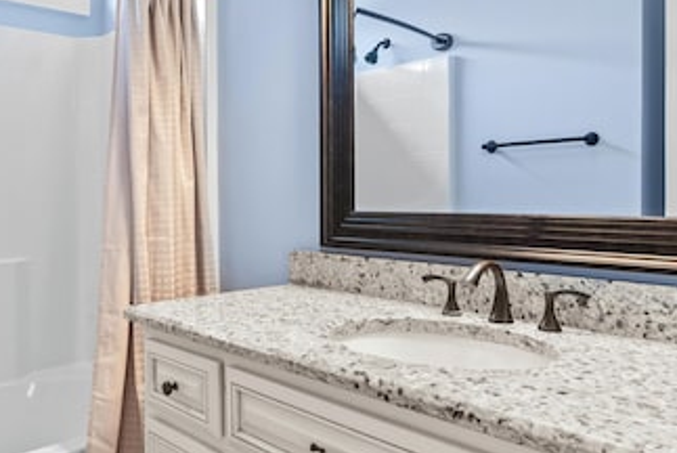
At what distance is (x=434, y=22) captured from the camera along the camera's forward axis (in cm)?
151

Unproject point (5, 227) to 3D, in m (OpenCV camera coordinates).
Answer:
(-1.38, 0.01, 2.34)

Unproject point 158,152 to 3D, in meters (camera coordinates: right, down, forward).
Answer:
(-0.57, -0.23, 1.83)

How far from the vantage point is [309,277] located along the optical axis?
5.72ft

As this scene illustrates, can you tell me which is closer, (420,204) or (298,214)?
(420,204)

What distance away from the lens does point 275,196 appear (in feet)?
6.21

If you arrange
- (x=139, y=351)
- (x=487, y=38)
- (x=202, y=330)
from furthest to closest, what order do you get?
(x=139, y=351) > (x=487, y=38) > (x=202, y=330)

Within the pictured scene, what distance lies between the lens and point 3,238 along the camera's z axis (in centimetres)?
233

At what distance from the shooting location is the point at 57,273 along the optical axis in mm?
2490

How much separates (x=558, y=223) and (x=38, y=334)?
2.10m

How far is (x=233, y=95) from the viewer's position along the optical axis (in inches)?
79.2

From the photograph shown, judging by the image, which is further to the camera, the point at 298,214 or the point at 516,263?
the point at 298,214

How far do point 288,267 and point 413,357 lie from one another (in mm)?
630

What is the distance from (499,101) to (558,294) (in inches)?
17.8

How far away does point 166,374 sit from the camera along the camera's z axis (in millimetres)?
1323

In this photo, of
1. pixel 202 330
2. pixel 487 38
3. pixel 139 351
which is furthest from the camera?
pixel 139 351

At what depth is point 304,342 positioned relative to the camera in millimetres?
1100

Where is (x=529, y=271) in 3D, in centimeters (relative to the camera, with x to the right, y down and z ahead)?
(39, 9, 135)

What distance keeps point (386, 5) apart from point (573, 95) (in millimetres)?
548

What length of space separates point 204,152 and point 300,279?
55cm

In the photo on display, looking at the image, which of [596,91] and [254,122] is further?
[254,122]

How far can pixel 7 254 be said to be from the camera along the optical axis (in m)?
2.35

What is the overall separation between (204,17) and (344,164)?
768 millimetres
